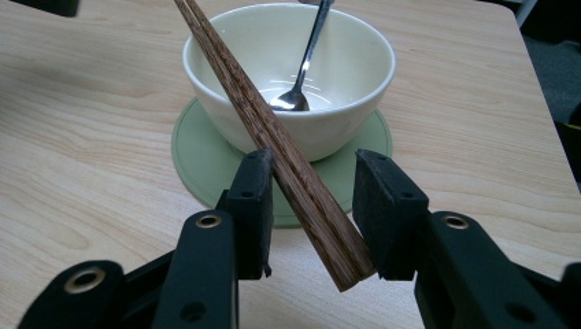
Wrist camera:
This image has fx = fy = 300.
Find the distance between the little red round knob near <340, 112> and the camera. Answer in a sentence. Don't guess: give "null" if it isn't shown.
null

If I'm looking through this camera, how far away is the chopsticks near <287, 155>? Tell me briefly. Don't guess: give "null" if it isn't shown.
Maybe 4.0in.

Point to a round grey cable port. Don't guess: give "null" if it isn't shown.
null

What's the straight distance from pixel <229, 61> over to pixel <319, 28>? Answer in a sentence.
The distance is about 3.3in.

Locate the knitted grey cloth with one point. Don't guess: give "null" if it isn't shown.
null

